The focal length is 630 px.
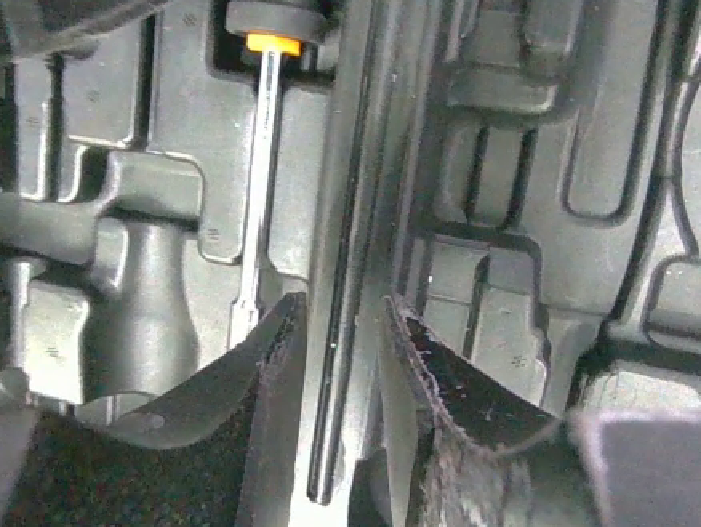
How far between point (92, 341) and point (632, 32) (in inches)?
6.79

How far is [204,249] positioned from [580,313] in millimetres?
102

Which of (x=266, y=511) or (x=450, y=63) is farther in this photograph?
(x=450, y=63)

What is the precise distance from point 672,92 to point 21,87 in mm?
175

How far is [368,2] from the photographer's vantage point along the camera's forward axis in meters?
0.14

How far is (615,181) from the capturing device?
15.5 centimetres

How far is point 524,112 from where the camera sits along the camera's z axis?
5.95 inches

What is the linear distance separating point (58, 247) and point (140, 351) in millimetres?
42

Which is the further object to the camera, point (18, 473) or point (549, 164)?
point (549, 164)

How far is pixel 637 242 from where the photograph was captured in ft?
0.52

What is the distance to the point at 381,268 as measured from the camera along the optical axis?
152mm

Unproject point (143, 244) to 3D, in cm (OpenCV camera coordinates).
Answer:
(-6.0, -0.6, 18.1)

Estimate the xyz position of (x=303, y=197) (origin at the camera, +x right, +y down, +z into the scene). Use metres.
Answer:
(-0.012, -0.017, 0.162)

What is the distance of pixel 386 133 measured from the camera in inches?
5.68

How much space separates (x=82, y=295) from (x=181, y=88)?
0.229 ft

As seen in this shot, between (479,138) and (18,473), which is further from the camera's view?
(479,138)

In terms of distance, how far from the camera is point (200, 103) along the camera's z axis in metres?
0.16

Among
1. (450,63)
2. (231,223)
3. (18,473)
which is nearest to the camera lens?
(18,473)

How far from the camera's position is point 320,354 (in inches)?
6.30

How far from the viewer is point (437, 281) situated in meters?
0.16

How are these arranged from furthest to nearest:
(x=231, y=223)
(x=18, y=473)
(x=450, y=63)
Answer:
1. (x=231, y=223)
2. (x=450, y=63)
3. (x=18, y=473)

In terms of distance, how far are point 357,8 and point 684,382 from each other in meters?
0.12

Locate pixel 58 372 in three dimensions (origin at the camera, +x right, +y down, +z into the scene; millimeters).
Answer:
(-91, 34, 195)
